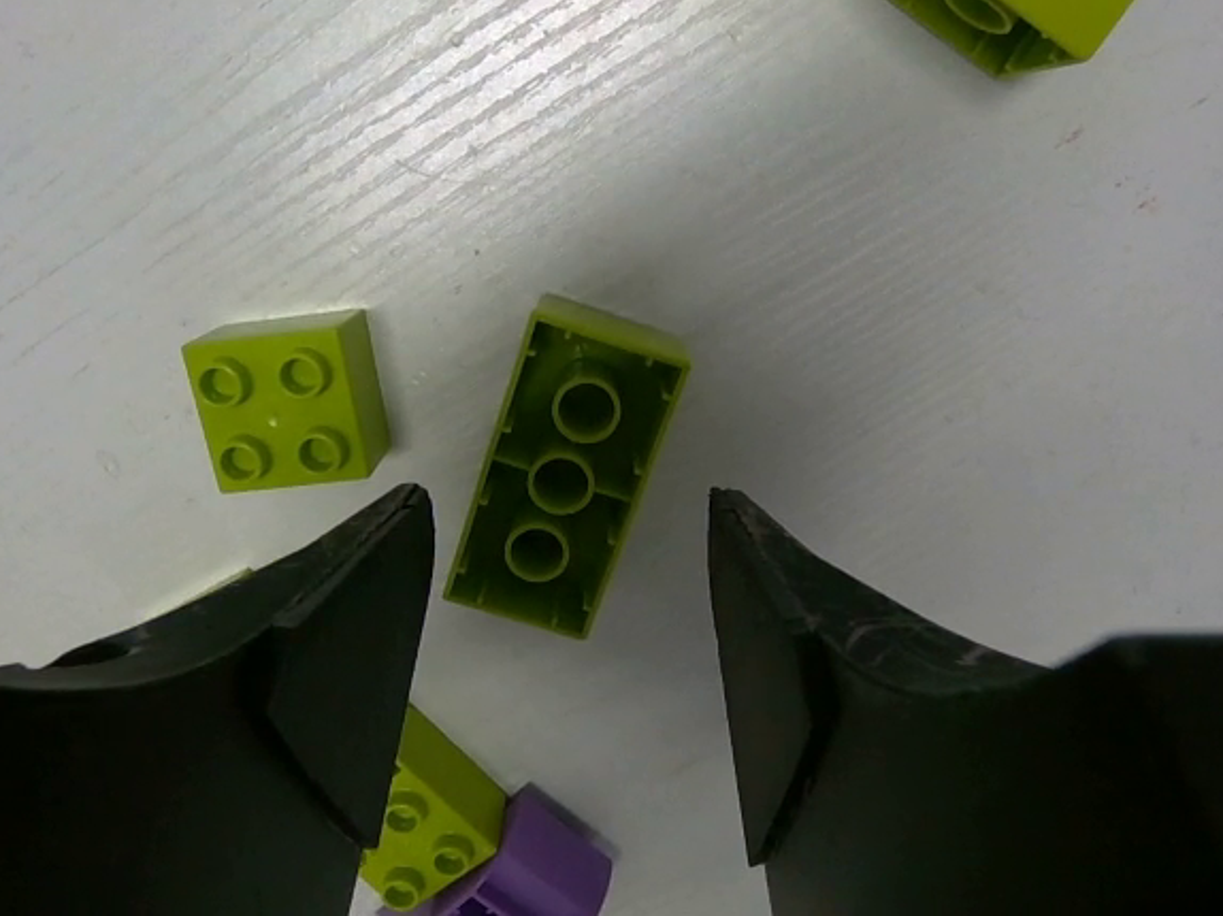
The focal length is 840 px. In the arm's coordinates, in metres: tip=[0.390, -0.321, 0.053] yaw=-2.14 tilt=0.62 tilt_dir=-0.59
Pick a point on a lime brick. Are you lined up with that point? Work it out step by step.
Lime brick: pixel (284, 388)
Where the gripper would land if lowered straight down: (570, 475)
Error right in the image ≈ -0.055 m
Error up in the image ≈ 0.018 m
Image right, in the arm's axes = (cos(yaw), sin(yaw)) = (cos(-2.14), sin(-2.14)) = (-0.539, -0.842)
Image up, in the arm's axes = (-sin(yaw), cos(yaw)) = (0.842, -0.539)
Move = error right × image right + error up × image up = -0.055 × (-0.539, -0.842) + 0.018 × (0.842, -0.539) = (0.045, 0.037) m
New position = tip + move = (0.390, -0.321) + (0.045, 0.037) = (0.435, -0.284) m
Distance to move = √(0.045² + 0.037²) = 0.058 m
Lined up (within 0.02 m)? 0.058 ≥ 0.02, so no
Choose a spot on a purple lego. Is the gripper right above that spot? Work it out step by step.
Purple lego: pixel (550, 872)
Where the gripper would land if lowered straight down: (570, 475)
Error right in the image ≈ -0.007 m
Error up in the image ≈ -0.106 m
Image right, in the arm's axes = (cos(yaw), sin(yaw)) = (cos(-2.14), sin(-2.14)) = (-0.539, -0.842)
Image up, in the arm's axes = (-sin(yaw), cos(yaw)) = (0.842, -0.539)
Move = error right × image right + error up × image up = -0.007 × (-0.539, -0.842) + (-0.106) × (0.842, -0.539) = (-0.085, 0.063) m
New position = tip + move = (0.390, -0.321) + (-0.085, 0.063) = (0.305, -0.258) m
Distance to move = √((-0.085)² + 0.063²) = 0.106 m
Lined up (within 0.02 m)? 0.106 ≥ 0.02, so no
